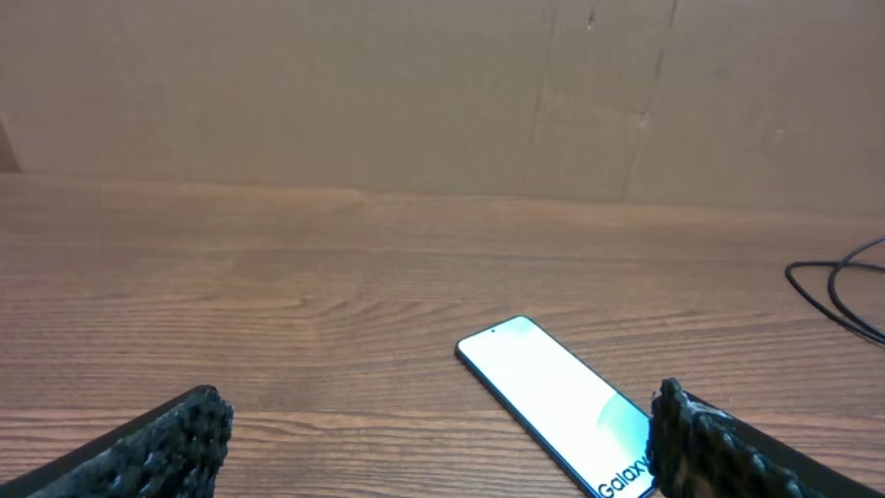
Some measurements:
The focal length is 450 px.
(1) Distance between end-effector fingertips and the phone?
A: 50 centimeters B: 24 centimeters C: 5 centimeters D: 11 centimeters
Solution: B
